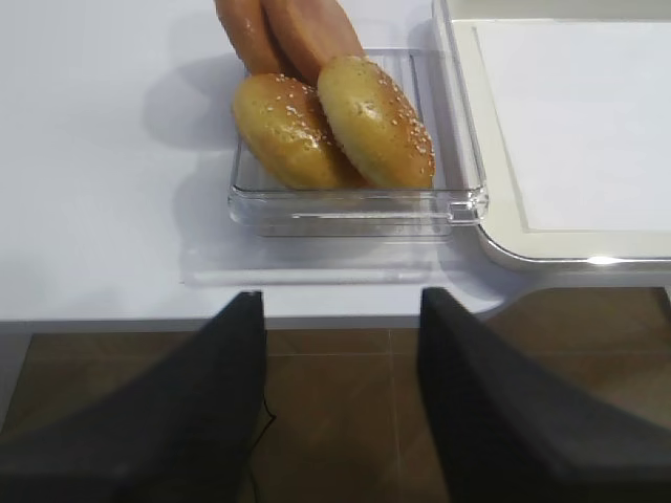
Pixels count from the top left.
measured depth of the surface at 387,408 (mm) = 1034
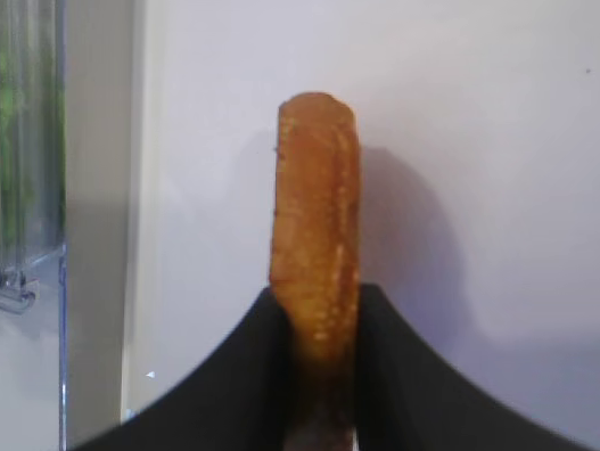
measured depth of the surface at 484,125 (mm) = 163
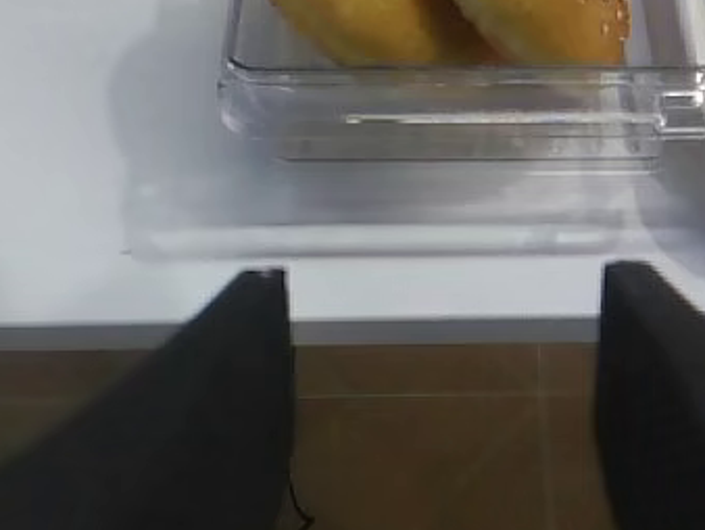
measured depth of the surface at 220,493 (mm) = 91
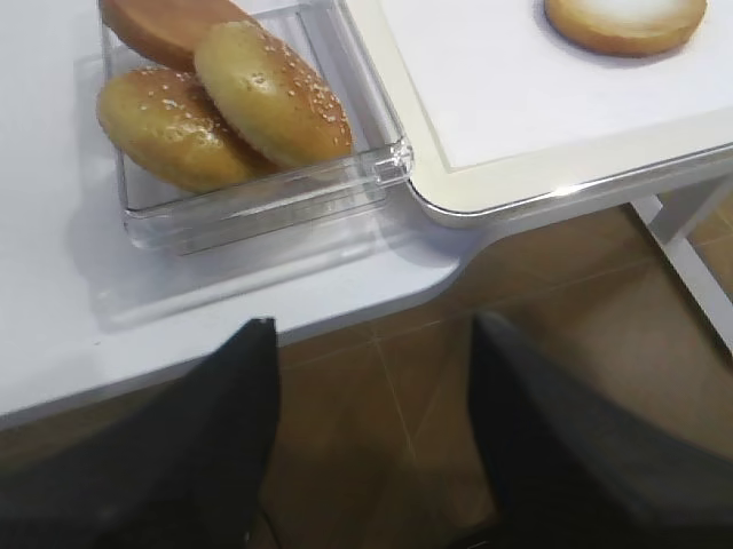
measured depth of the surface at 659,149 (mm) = 319
